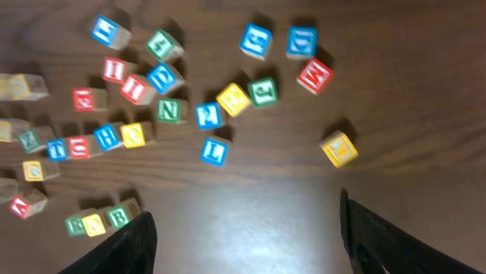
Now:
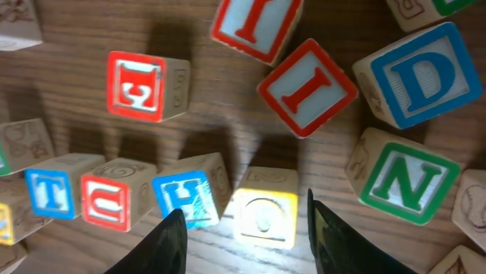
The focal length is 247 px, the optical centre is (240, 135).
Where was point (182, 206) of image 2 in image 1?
[105, 139]
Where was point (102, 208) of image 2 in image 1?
[77, 149]
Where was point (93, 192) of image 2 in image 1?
[73, 143]
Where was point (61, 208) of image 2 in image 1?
[61, 154]
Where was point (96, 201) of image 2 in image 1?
[75, 147]
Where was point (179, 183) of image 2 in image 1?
[103, 130]
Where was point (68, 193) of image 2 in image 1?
[64, 147]
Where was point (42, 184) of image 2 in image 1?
[53, 146]
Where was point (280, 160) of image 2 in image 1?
[145, 119]
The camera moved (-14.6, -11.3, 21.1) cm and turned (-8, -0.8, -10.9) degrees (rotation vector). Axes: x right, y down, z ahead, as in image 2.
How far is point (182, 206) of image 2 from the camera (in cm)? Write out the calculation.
Same point in image 1: (105, 139)
Lens distortion: small
Corrected for the turn = (105, 139) rotated by (8, 0.8, 10.9) degrees = (112, 79)
Shift in y = 79 - 206 = -127 px
Pixels from centre = 79 - 135 = -56 px
Depth = (focal length * move down - pixels from centre * move ahead) / shift = (247 * (-11.3) - (-56) * 21.1) / (-127) = (-2791.1 - (-1181.6)) / (-127) = -1609.5 / (-127) = 12.7 cm
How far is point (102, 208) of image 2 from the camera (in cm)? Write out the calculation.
Same point in image 1: (77, 149)
Lens distortion: small
Corrected for the turn = (77, 149) rotated by (8, 0.8, 10.9) degrees = (84, 84)
Shift in y = 84 - 208 = -124 px
Pixels from centre = 84 - 135 = -51 px
Depth = (focal length * move down - pixels from centre * move ahead) / shift = (247 * (-11.3) - (-51) * 21.1) / (-124) = (-2791.1 - (-1076.1)) / (-124) = -1715 / (-124) = 13.8 cm
